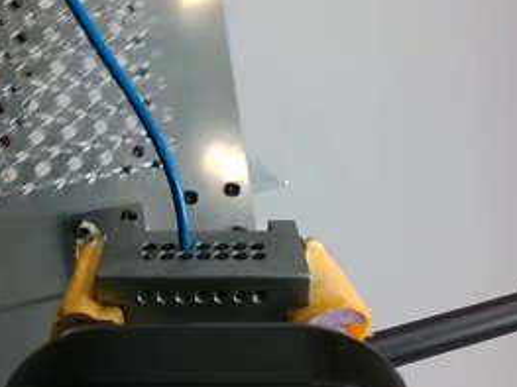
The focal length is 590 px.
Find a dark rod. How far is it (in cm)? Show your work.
Location: (504, 315)
Endpoints: (487, 302), (497, 336)
Apparent span = √((497 - 487)² + (336 - 302)²) = 35 px
Actual span ≈ 2.7 cm
Distance = focal length × actual span / apparent span = 590 × 2.7 / 35 = 45.5 cm
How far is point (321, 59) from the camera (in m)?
1.076
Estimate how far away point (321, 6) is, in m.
1.070
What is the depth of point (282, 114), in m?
1.063
